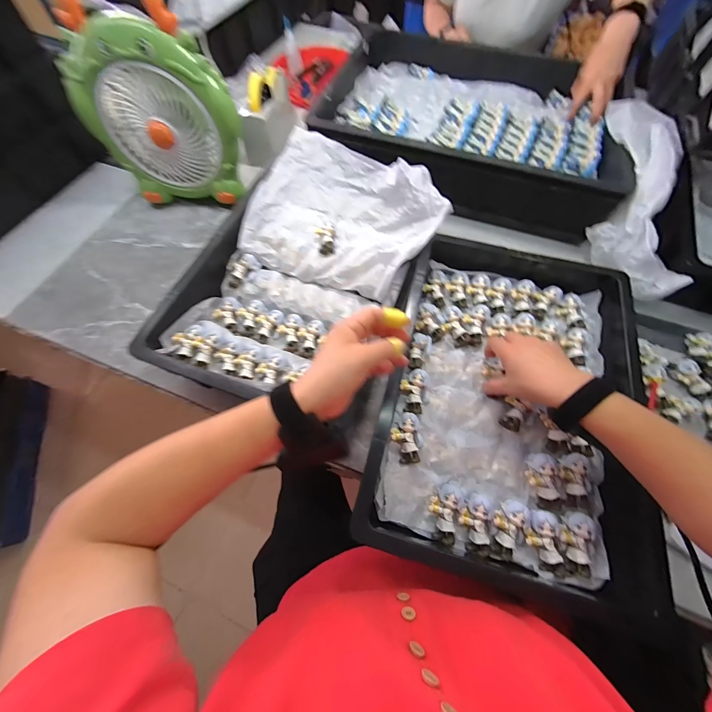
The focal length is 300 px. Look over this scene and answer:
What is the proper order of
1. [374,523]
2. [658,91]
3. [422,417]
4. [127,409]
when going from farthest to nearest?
[127,409] > [658,91] > [422,417] > [374,523]

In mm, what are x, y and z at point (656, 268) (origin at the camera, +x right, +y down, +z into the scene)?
(470, -136, 469)

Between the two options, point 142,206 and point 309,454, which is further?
point 142,206

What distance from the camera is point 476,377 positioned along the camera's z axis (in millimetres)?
445

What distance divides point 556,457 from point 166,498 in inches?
17.04

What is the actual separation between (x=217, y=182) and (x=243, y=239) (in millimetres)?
195

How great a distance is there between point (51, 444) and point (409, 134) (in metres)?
1.970

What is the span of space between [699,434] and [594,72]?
687 mm

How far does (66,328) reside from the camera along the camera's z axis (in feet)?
1.699

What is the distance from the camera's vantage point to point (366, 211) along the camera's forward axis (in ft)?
1.705

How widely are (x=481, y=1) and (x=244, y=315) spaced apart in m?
1.081

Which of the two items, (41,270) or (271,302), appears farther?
(41,270)

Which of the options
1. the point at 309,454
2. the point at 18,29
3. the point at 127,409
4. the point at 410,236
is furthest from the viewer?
the point at 127,409

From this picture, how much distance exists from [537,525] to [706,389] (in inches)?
12.48

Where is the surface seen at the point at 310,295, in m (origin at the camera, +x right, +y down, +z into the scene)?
(-0.076, -0.101, 0.499)

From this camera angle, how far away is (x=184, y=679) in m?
0.186

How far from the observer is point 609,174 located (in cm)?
53.3

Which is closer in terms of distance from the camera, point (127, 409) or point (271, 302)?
point (271, 302)

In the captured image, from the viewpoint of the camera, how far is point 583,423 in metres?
0.298

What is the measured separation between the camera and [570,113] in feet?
2.075

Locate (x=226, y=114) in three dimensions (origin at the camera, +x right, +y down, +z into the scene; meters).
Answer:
(-0.215, -0.402, 0.499)

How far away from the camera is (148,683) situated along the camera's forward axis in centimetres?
17.1

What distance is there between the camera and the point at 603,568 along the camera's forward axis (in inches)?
12.72
